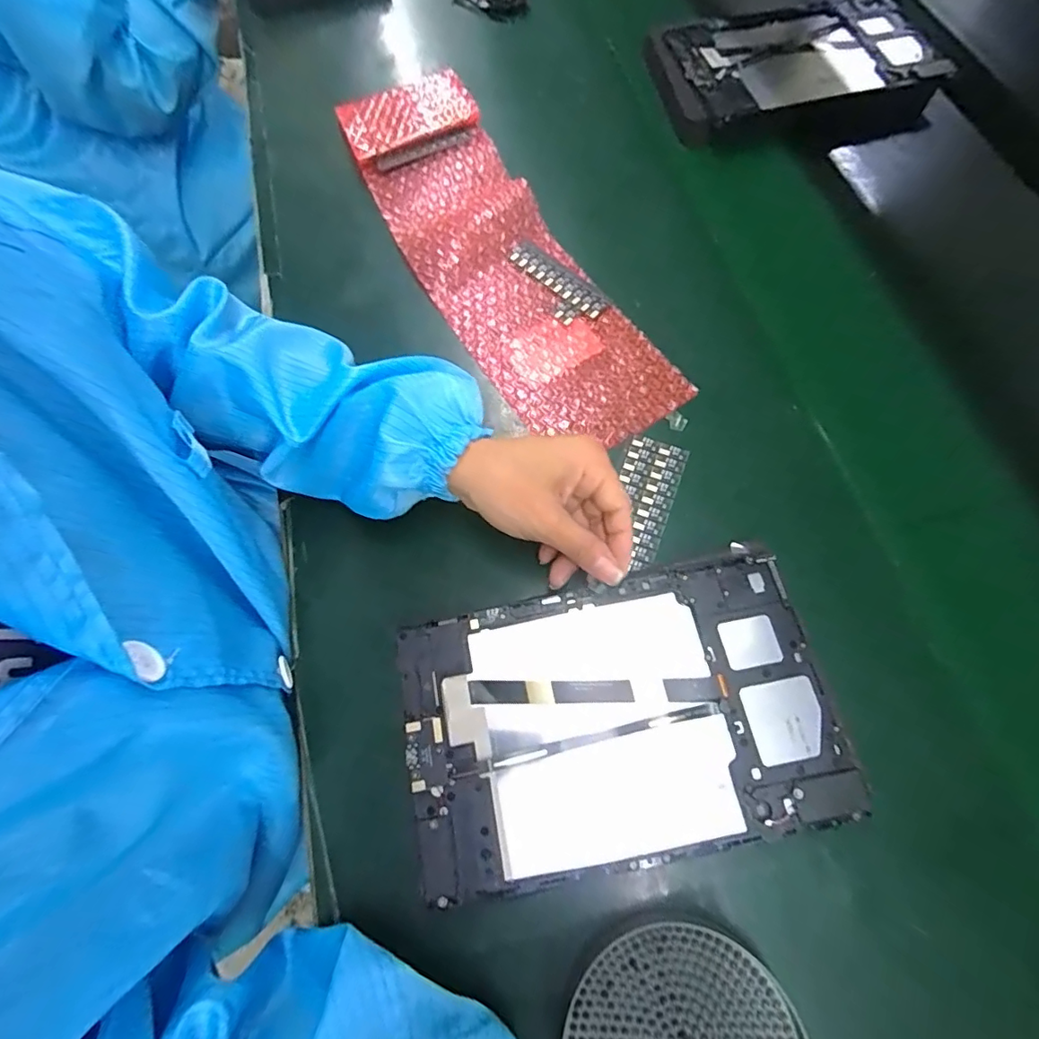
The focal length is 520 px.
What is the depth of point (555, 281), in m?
0.430
